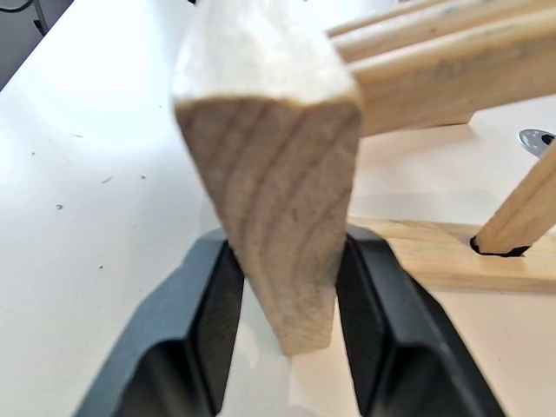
Checking: how far is the point at column 322, row 251 from my camera right now? -> about 71 mm
Checking: how far is the point at column 478, row 235 from my camera right now? -> about 169 mm
Checking: how far is the point at column 447, row 202 from my camera right now? -> about 212 mm
Checking: how far is the point at column 59, row 169 from my camera right now? -> about 216 mm
Checking: how far is the point at column 552, row 57 from my camera right now? -> about 63 mm
Checking: how far is the point at column 62, row 364 from my camera right now? -> about 131 mm
